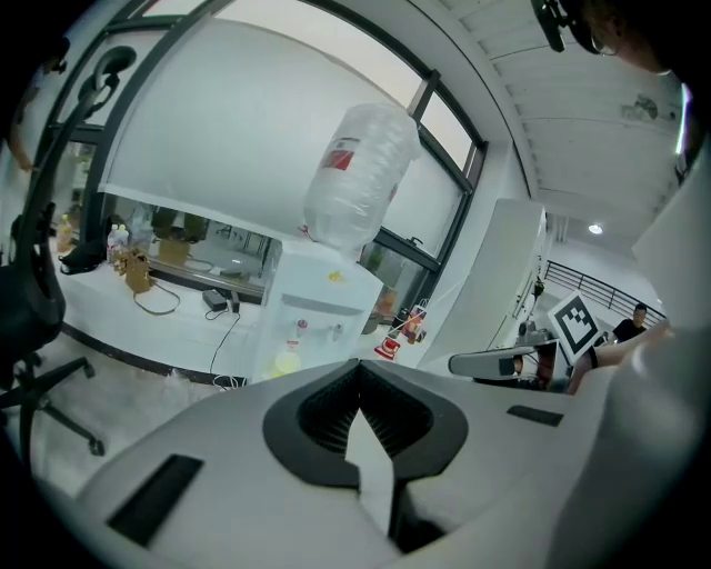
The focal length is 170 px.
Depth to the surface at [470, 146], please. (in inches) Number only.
51.8
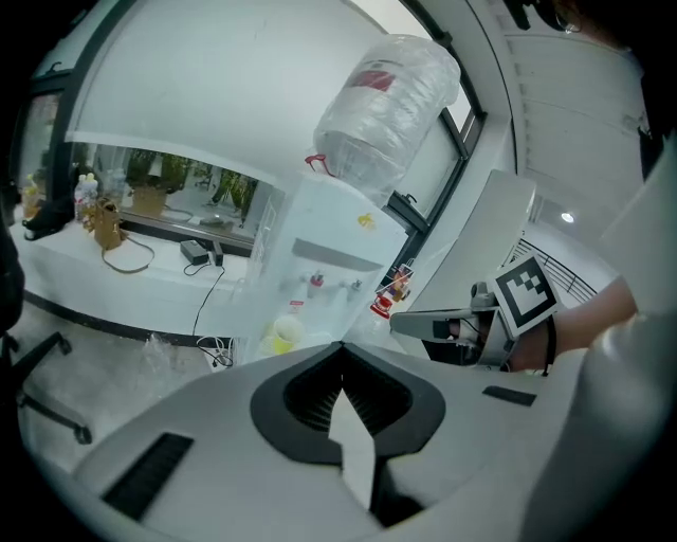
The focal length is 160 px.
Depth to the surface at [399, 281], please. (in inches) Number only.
51.8
